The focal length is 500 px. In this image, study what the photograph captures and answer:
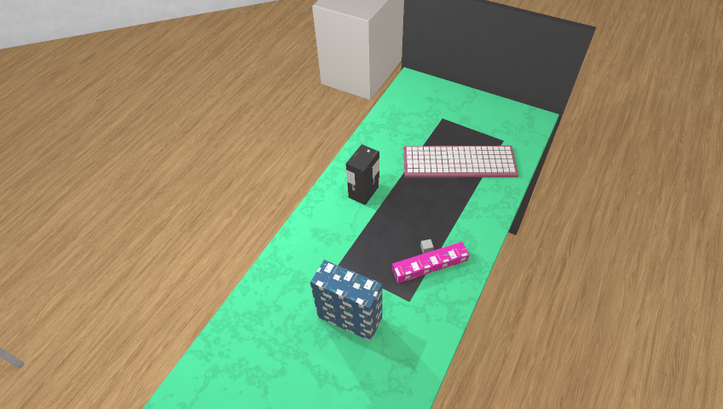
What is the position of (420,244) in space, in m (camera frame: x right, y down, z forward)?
(0.170, 0.116, 1.436)

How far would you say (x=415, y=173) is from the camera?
159.4 cm

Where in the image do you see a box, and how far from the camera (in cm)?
[347, 299], 114.3 cm

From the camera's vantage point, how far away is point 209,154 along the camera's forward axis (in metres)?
2.732

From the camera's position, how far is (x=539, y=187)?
2.522 metres

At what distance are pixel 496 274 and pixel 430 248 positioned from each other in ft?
3.074

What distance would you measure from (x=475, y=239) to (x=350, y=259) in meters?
0.366

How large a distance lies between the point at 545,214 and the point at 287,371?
163.9 cm

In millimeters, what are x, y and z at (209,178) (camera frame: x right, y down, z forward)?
(-798, -136, 2626)

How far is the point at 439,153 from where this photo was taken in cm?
163.9

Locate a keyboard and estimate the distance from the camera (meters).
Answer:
(459, 161), 1.620 meters

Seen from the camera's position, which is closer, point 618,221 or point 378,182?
point 378,182

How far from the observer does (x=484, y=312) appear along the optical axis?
2121mm

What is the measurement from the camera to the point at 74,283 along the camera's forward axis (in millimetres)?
2266

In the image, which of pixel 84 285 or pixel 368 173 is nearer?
pixel 368 173

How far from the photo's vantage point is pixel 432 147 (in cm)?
165.6

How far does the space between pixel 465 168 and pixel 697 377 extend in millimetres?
1285

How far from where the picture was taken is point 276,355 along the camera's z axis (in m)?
1.259

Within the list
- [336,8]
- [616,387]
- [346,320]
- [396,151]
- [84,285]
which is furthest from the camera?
[336,8]
